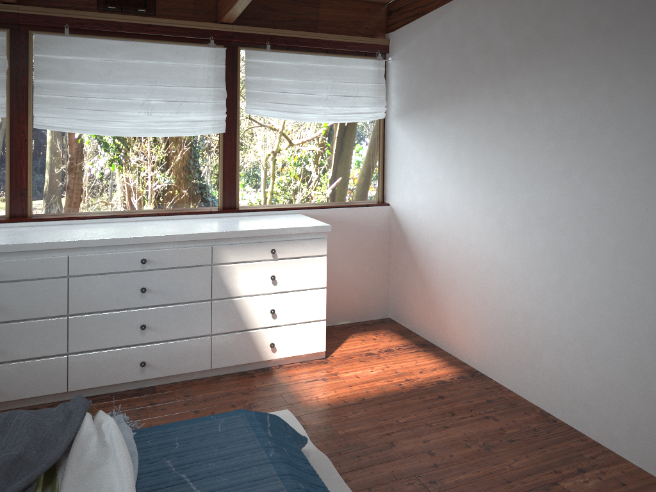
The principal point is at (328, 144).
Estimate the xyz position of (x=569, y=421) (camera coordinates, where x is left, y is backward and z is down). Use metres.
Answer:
(-1.23, -2.86, 1.41)

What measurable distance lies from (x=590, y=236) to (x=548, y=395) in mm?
928

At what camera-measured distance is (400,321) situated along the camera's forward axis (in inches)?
172

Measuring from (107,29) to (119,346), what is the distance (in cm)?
199

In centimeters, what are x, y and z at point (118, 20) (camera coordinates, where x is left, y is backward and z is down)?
(139, -371, -82)

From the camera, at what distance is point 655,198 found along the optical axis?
95.7 inches

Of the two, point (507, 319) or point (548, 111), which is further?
point (507, 319)

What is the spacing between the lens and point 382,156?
15.0 feet

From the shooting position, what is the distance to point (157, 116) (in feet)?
12.4

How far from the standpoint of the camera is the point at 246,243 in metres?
3.42

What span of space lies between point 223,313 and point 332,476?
1.24 metres

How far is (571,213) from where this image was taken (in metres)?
2.85

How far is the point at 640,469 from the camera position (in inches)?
97.7

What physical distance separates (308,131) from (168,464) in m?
2.70

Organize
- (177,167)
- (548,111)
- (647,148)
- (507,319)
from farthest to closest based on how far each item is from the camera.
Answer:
(177,167), (507,319), (548,111), (647,148)

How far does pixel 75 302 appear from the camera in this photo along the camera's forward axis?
3.04 m

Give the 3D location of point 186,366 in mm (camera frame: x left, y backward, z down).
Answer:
(834, -3284, 1301)

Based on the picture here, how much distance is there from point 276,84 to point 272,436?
2524mm

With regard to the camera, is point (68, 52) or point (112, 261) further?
point (68, 52)

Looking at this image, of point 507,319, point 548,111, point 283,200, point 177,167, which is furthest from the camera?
point 283,200

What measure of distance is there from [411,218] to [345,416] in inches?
65.4

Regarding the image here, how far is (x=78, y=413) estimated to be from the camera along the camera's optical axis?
207 cm

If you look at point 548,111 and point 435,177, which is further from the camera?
point 435,177
